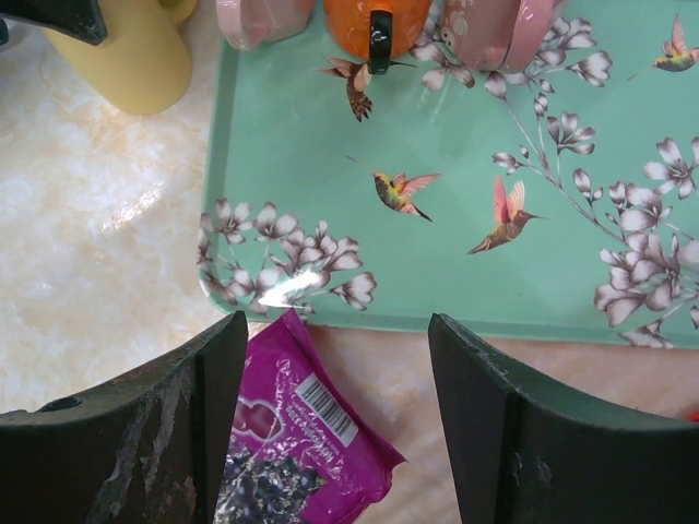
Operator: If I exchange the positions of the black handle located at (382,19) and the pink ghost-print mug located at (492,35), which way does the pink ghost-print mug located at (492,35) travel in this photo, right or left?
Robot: left
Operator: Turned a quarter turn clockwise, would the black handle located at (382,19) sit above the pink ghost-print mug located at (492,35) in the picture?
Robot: yes
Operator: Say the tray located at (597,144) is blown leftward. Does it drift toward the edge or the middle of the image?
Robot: the middle
